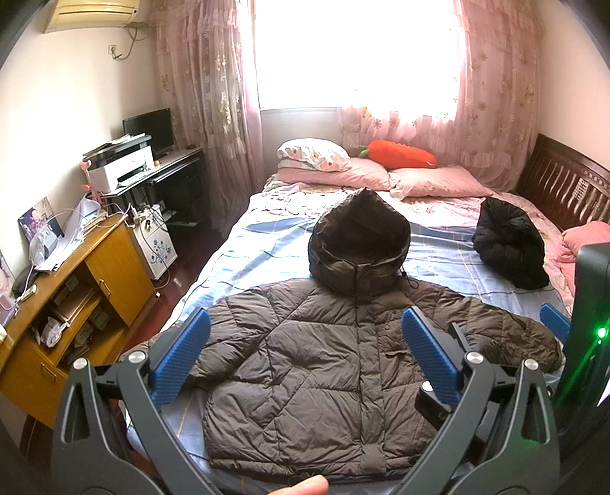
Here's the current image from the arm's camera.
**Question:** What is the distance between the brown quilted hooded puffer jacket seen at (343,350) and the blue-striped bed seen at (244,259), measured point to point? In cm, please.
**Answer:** Just about 45.7 centimetres.

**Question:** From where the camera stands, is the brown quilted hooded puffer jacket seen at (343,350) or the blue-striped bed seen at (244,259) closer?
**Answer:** It's the brown quilted hooded puffer jacket.

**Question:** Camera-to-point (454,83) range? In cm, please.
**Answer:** Somewhere near 108.5 centimetres.

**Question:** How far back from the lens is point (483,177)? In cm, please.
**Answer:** Estimated at 135.6 centimetres.

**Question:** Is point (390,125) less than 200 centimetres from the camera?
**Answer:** yes

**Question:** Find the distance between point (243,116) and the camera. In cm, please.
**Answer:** Approximately 143.1 centimetres.

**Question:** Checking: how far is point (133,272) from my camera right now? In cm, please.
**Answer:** 106.1 centimetres, roughly.

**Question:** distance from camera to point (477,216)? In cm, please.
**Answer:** Depth: 99.4 centimetres.

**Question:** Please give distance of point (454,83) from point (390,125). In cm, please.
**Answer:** Straight line: 60.3 centimetres.

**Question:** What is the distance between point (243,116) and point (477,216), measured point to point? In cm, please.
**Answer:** About 159.5 centimetres.

